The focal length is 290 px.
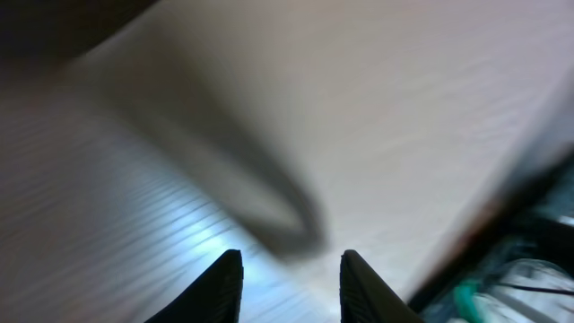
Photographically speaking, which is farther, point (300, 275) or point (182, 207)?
point (300, 275)

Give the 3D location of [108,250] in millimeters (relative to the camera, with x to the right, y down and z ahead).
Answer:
(-112, 55, 179)

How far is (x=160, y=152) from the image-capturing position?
0.181 metres

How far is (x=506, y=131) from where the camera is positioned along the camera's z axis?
0.365m

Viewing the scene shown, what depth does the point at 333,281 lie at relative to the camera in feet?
0.910

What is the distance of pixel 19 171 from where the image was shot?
151 millimetres

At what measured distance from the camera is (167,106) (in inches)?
6.98

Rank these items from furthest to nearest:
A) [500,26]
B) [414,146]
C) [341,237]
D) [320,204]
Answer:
1. [500,26]
2. [414,146]
3. [341,237]
4. [320,204]

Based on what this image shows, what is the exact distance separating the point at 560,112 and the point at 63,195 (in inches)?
23.26

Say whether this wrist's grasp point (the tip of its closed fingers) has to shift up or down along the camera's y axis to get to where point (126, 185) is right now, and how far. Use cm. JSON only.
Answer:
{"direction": "up", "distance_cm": 2.0}

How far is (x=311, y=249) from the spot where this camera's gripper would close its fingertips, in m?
0.168

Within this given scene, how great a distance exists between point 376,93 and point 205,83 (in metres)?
0.145

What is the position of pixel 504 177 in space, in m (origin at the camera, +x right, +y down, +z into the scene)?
(0.289, 0.020, 0.387)

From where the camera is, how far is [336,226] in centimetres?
26.4

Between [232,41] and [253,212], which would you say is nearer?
[232,41]

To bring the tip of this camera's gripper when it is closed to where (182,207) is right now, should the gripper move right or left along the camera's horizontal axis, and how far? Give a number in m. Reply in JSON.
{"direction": "left", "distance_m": 0.071}

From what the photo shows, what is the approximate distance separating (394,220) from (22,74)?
306mm

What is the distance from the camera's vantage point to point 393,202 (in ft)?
0.964

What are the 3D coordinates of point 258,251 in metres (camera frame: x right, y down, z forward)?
(-0.024, 0.071, 0.230)

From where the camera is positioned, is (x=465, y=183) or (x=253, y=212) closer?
(x=253, y=212)

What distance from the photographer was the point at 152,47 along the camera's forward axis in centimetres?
16.7

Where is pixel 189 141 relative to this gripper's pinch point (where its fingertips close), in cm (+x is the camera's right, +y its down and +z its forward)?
(-6.3, -4.7, 9.3)

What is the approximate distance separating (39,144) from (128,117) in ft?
0.148

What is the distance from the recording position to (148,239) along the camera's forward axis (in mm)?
189

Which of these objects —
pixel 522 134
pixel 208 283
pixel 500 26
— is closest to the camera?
pixel 208 283

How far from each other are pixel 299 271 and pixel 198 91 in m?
0.170

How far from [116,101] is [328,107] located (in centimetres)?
14.7
